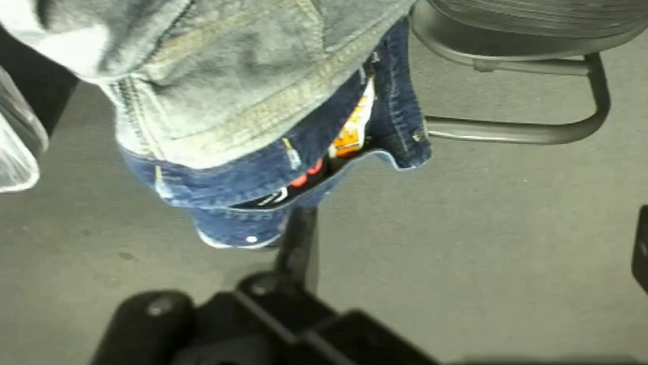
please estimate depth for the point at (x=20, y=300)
249.1cm
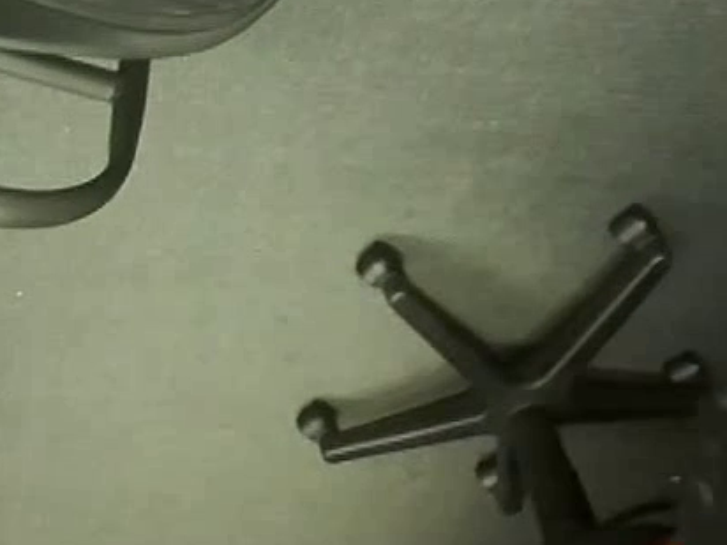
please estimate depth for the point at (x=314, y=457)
214.1cm
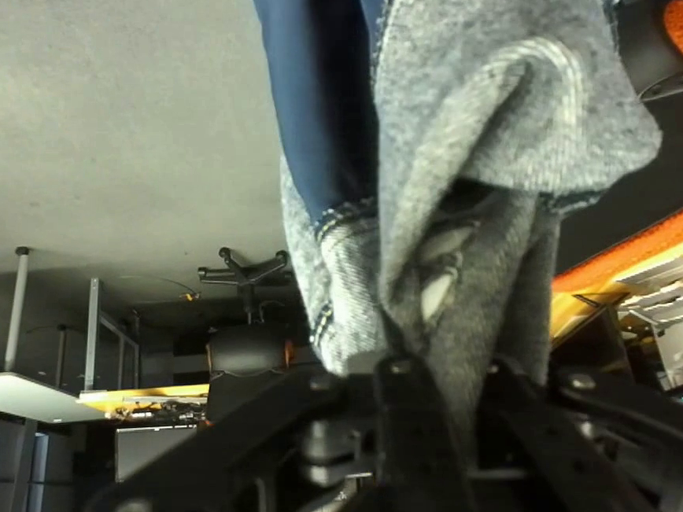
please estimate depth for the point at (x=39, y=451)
522.3cm
